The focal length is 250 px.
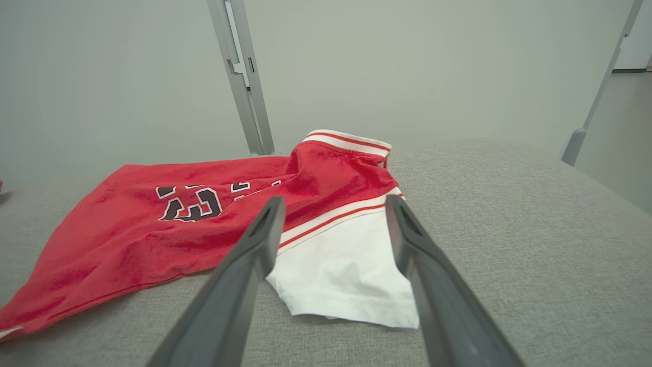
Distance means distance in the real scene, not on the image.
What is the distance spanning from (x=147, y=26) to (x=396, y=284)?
788mm

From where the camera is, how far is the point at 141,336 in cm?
18.7

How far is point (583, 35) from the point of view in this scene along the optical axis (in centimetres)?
61.2

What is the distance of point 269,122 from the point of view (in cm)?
73.0

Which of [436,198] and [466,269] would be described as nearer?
[466,269]

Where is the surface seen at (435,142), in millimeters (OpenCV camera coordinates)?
(196, -70, 449)

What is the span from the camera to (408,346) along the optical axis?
16.9 cm

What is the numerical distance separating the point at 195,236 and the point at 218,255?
28 millimetres

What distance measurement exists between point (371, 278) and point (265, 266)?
12.7 centimetres

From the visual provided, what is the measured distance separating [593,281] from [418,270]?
23.5cm

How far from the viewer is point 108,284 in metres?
0.199

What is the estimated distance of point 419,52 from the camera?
63.6 centimetres

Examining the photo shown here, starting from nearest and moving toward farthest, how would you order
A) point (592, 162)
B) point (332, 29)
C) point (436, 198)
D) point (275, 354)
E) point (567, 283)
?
1. point (275, 354)
2. point (567, 283)
3. point (436, 198)
4. point (332, 29)
5. point (592, 162)

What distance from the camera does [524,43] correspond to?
62.4cm

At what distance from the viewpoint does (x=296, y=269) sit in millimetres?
205

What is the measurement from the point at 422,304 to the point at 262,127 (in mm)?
726

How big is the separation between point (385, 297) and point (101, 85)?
0.893m

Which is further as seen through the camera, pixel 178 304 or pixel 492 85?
pixel 492 85

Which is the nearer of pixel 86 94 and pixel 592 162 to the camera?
pixel 86 94

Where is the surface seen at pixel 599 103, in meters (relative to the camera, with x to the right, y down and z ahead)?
(0.800, -0.232, 0.696)

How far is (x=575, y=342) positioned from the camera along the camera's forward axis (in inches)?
6.32

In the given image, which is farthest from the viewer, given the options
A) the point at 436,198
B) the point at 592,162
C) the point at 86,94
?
the point at 592,162

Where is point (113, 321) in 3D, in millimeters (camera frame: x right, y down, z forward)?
(-173, 114, 197)
